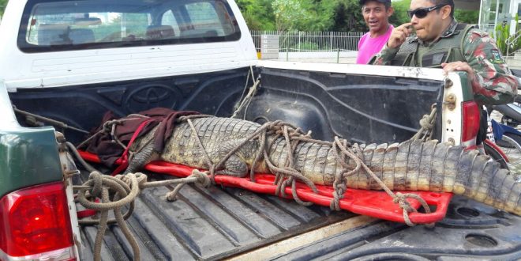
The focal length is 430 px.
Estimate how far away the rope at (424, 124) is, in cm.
207.0
